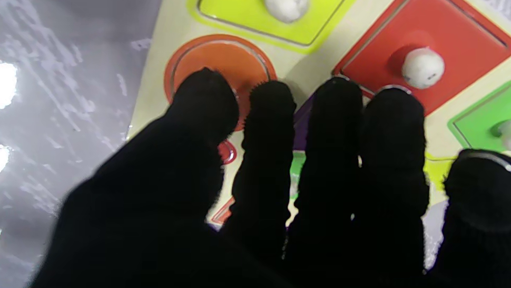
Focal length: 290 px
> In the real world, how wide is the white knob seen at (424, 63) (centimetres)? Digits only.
1.3
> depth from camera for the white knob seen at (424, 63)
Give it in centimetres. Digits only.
9.8
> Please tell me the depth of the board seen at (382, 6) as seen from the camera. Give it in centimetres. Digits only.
9.5
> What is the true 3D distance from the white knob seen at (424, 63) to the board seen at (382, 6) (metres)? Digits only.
0.024
